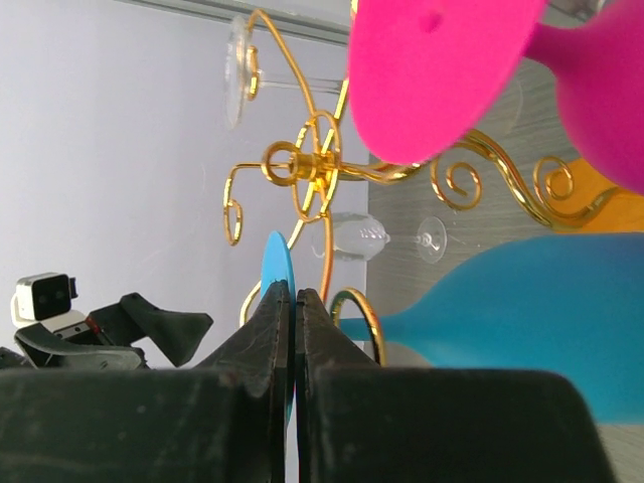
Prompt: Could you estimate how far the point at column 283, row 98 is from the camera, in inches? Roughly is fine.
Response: 33

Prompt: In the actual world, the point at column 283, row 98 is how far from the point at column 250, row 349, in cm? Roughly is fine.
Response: 81

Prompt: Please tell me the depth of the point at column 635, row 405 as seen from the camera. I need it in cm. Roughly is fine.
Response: 16

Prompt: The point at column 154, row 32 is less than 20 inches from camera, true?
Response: no

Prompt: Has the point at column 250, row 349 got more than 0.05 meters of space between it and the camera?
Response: yes

